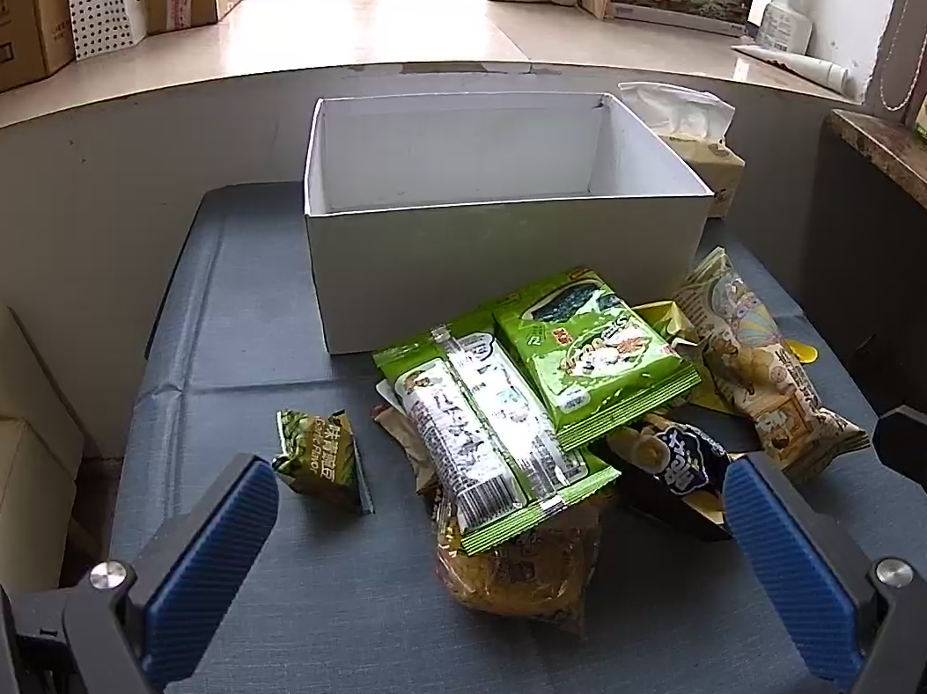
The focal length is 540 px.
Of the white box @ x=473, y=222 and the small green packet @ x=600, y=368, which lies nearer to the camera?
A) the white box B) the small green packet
B) the small green packet
